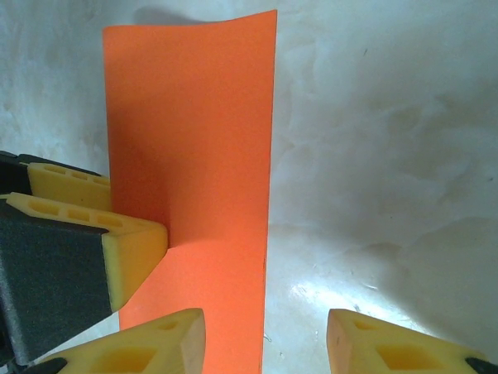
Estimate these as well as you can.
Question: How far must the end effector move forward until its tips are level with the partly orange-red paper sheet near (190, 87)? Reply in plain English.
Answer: The partly orange-red paper sheet is 8cm ahead.

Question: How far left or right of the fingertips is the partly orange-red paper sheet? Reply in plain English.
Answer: It comes to 3cm to the left.

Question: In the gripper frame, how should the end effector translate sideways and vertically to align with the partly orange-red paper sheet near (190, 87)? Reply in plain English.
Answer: You'd move 3cm to the left and 6cm up.

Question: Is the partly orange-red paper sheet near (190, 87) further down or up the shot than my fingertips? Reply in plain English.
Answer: The partly orange-red paper sheet near (190, 87) is further up in the shot.

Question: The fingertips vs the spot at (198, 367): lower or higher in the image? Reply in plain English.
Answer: In the image, the fingertips appear higher than the spot at (198, 367).

